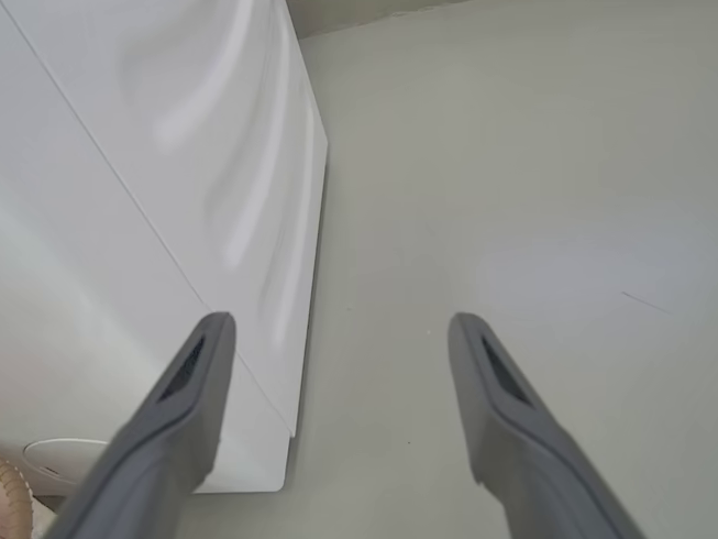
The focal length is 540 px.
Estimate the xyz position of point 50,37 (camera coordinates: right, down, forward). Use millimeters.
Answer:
(-132, -98, 221)

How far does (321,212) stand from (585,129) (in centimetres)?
34.6

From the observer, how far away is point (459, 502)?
0.43 metres

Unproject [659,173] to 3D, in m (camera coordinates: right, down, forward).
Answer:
(0.331, -0.107, 0.624)

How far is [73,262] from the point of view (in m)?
0.23

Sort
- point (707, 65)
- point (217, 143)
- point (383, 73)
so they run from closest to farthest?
point (217, 143) → point (707, 65) → point (383, 73)

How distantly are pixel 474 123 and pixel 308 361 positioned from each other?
16.19 inches

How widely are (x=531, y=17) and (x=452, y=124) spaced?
0.30 metres

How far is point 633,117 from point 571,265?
25.8 cm

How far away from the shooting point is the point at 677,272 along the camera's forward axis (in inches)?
21.07

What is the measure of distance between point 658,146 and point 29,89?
656 millimetres

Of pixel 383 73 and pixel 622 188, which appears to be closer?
pixel 622 188

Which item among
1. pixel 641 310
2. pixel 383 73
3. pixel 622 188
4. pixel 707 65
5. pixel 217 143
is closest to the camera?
pixel 217 143

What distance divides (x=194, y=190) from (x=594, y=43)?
2.334ft

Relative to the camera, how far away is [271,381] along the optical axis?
0.44 metres

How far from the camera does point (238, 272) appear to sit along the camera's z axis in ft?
1.29

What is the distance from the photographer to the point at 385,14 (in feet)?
3.15

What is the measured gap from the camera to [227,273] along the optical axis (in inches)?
14.84

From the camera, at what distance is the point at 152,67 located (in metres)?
0.30

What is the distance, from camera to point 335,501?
1.472 ft

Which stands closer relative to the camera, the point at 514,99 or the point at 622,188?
the point at 622,188

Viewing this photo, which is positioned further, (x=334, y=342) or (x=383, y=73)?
(x=383, y=73)

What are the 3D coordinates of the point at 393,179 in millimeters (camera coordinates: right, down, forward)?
(40, -115, 704)
